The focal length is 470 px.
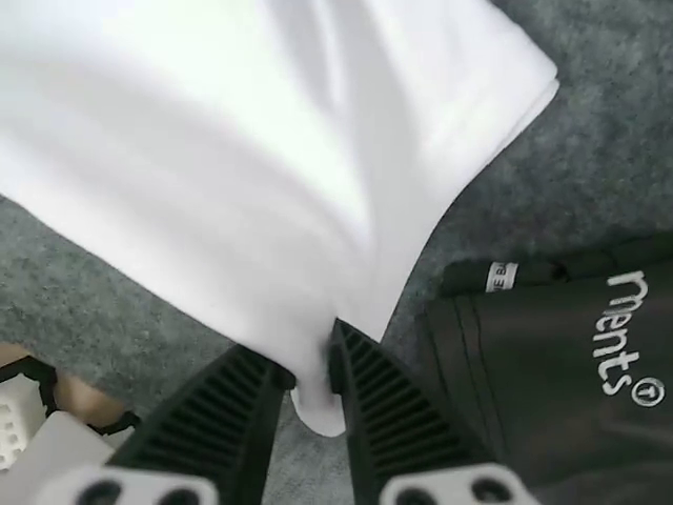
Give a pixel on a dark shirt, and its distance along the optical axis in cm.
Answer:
(547, 368), 19.3 cm

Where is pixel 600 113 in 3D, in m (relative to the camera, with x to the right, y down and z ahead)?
(0.090, -0.049, 0.168)

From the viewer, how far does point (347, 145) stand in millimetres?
155

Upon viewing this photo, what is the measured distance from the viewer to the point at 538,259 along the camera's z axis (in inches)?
7.55

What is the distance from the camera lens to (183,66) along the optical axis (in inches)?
5.86

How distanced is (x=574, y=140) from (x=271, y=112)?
4.27 inches

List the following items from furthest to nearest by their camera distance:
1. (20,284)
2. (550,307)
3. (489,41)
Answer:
(20,284) > (550,307) > (489,41)

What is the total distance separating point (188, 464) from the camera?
0.268 ft

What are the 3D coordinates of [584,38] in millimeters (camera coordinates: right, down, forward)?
(79, -71, 158)

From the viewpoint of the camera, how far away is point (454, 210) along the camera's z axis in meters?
0.18

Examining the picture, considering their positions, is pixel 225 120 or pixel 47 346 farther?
pixel 47 346

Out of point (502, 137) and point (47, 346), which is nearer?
point (502, 137)

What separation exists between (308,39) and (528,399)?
0.16 metres

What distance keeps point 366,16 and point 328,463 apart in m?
0.20

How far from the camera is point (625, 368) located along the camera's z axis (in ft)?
0.65

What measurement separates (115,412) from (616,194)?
0.804 feet

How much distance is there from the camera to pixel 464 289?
18.7 cm

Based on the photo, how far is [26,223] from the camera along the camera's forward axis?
0.19 metres
